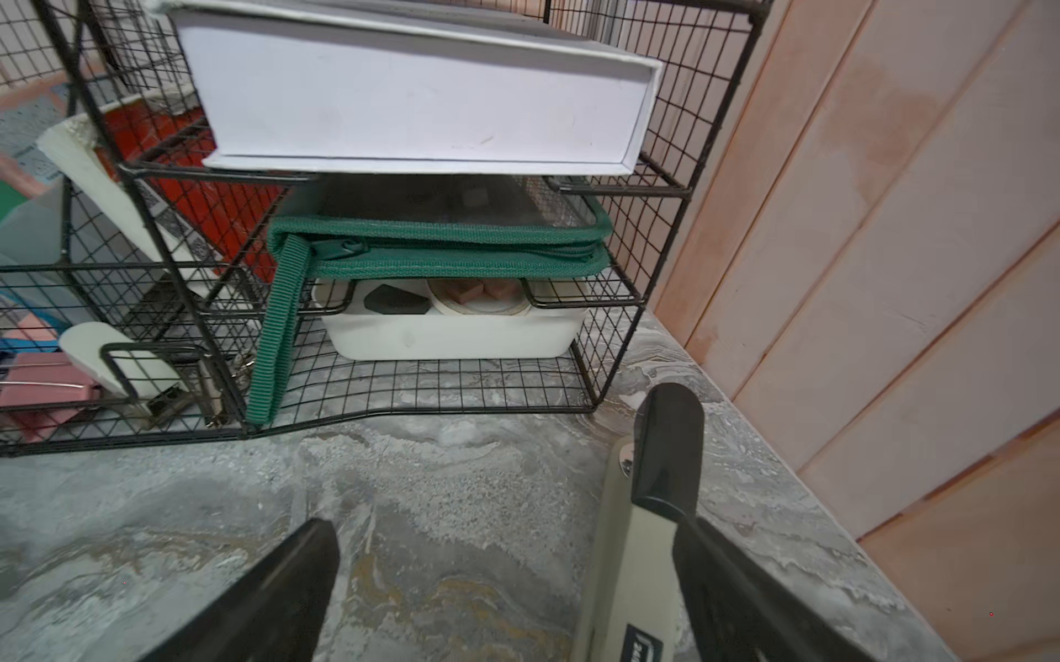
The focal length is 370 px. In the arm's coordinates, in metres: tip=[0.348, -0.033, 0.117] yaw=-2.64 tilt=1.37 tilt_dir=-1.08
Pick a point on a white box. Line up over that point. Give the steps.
White box: pixel (424, 109)
Where the gripper would land: (498, 661)
Offset right in the picture ≈ -0.040 m
Offset up in the picture ≈ 0.112 m
Picture right, in the arm's axes = (cos(yaw), sin(yaw)) = (cos(-2.64), sin(-2.64)) = (-0.877, -0.481)
Picture up, in the arm's axes = (-sin(yaw), cos(yaw)) = (0.481, -0.877)
Move = offset right × picture right + offset up × picture up = -0.040 × (-0.877, -0.481) + 0.112 × (0.481, -0.877) = (0.089, -0.079) m
Target = tip + move = (0.348, -0.033) + (0.089, -0.079) = (0.437, -0.112) m
Length of the move = √(0.089² + (-0.079)²) = 0.119 m
Lined up to begin with (within 0.02 m)? 0.119 ≥ 0.02, so no
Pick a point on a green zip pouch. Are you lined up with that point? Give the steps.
Green zip pouch: pixel (436, 252)
Where the gripper would land: (498, 661)
Offset right in the picture ≈ -0.042 m
Offset up in the picture ≈ 0.133 m
Picture right, in the arm's axes = (cos(yaw), sin(yaw)) = (cos(-2.64), sin(-2.64)) = (-0.877, -0.481)
Picture up, in the arm's axes = (-sin(yaw), cos(yaw)) = (0.481, -0.877)
Move = offset right × picture right + offset up × picture up = -0.042 × (-0.877, -0.481) + 0.133 × (0.481, -0.877) = (0.101, -0.096) m
Target = tip + move = (0.348, -0.033) + (0.101, -0.096) = (0.449, -0.129) m
Length of the move = √(0.101² + (-0.096)²) = 0.139 m
Lined up (within 0.02 m)? 0.139 ≥ 0.02, so no
